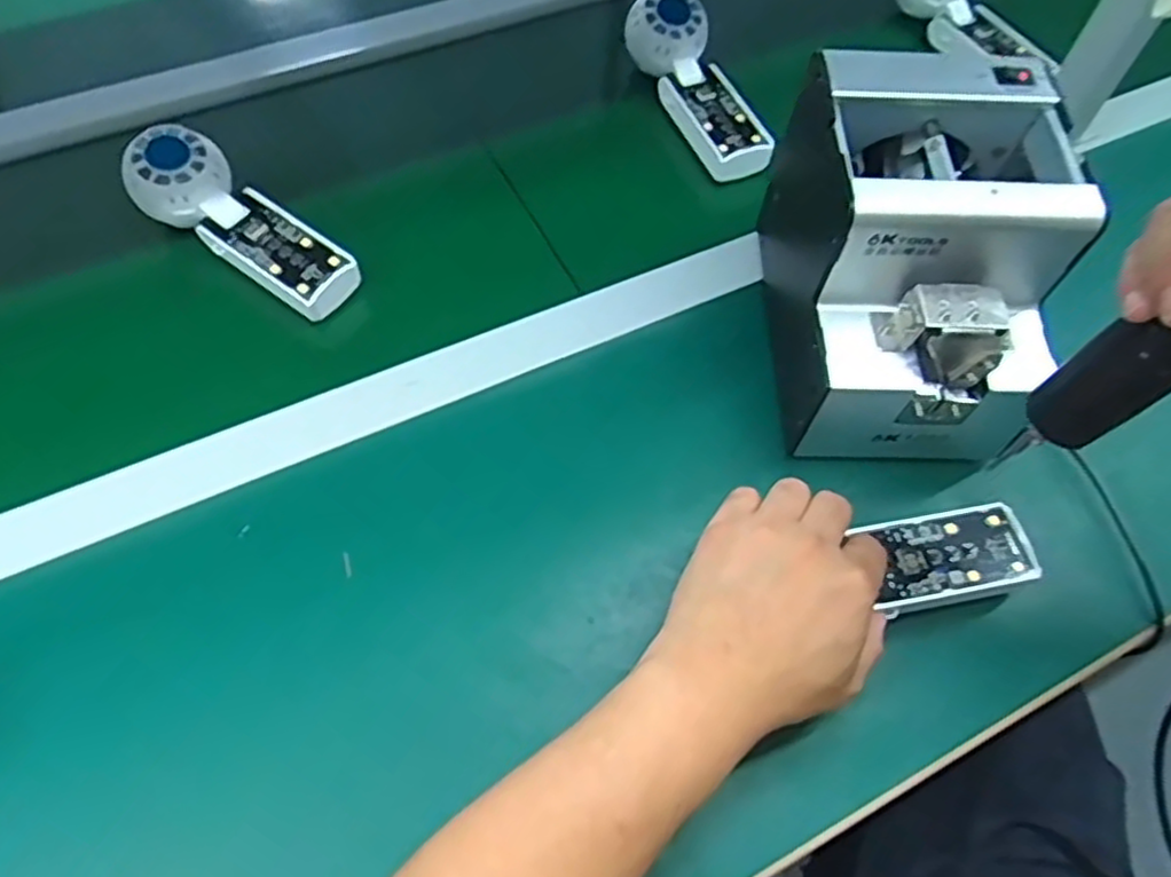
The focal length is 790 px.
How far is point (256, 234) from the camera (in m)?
0.49
